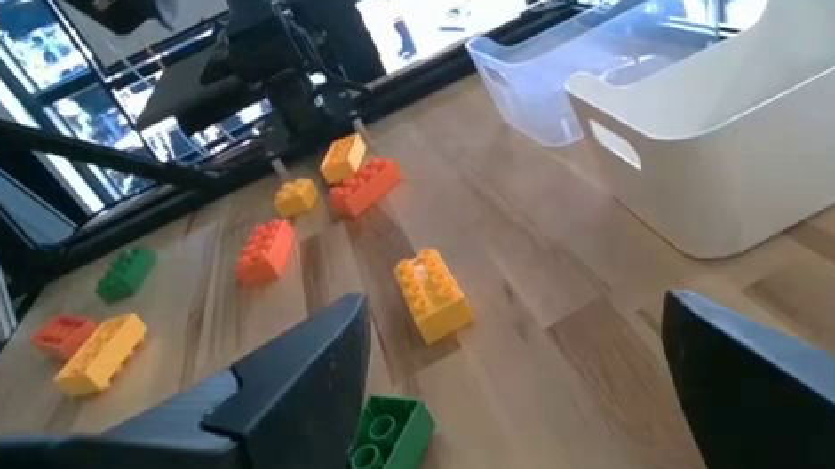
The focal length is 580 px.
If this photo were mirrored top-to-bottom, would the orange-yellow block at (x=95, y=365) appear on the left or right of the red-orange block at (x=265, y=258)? Left.
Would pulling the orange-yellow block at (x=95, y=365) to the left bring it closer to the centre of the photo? No.
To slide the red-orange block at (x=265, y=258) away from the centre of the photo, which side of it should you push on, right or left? Right.
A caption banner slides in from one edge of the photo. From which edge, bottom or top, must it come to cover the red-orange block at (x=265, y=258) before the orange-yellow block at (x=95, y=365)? Top.
